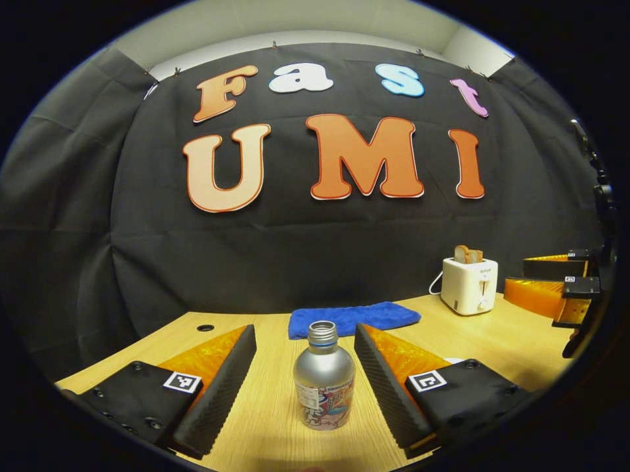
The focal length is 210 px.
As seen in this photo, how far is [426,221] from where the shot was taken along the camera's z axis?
1.930ft

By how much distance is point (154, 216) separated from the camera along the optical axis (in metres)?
0.534

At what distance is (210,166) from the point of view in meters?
0.555

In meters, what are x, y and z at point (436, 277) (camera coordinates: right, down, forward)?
(0.416, 0.156, 0.616)

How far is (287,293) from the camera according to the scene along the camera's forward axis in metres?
0.581

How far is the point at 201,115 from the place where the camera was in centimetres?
55.3

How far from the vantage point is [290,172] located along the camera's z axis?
562mm

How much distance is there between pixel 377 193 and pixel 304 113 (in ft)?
1.206

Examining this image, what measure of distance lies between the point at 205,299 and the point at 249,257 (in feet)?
0.719

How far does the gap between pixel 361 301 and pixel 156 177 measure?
2.671 ft

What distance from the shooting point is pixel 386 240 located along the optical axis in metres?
0.589

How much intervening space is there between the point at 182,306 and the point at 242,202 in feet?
1.428

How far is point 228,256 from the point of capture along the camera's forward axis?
56.3 cm

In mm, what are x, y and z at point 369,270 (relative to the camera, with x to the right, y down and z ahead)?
(162, 113, 593)

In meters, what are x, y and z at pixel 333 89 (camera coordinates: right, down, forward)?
(0.074, -0.582, 0.562)

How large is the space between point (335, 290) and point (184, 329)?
1.513 ft

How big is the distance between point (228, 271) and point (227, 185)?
0.940 feet

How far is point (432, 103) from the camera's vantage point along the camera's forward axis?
576 millimetres
